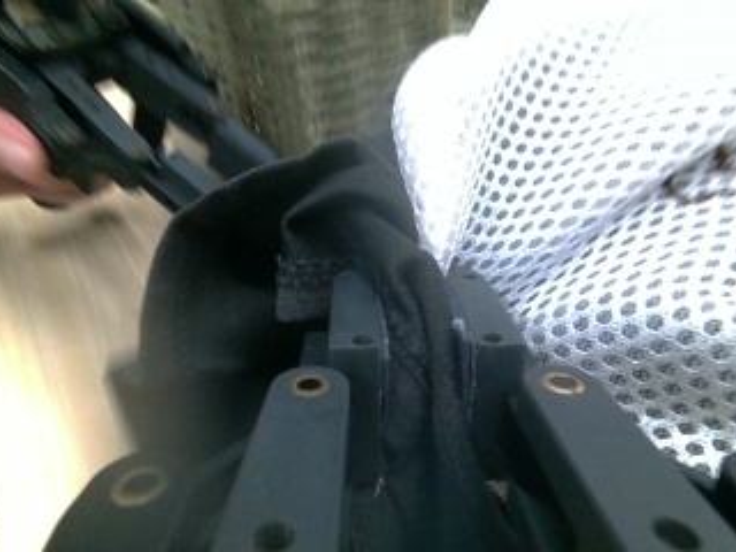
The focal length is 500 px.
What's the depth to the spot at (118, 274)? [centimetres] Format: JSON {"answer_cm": 26.1}
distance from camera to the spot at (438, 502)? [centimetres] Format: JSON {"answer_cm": 7.7}
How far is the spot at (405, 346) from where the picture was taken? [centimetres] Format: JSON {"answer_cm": 8.4}
